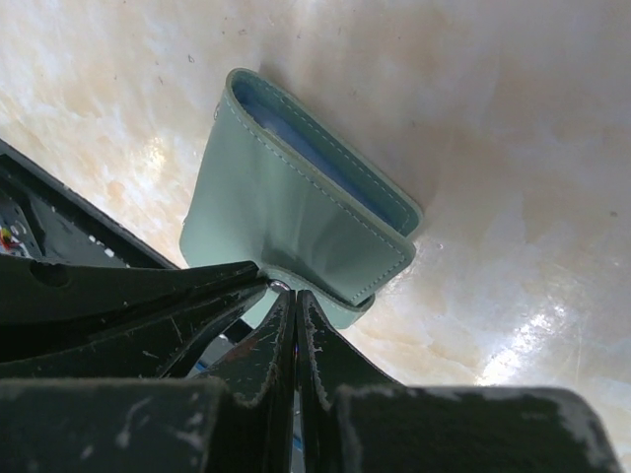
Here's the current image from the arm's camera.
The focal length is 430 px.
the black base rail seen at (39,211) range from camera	34 centimetres.
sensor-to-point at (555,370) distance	14 centimetres.
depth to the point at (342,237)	13 centimetres.
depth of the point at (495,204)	12 centimetres.
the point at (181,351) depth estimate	11 centimetres.
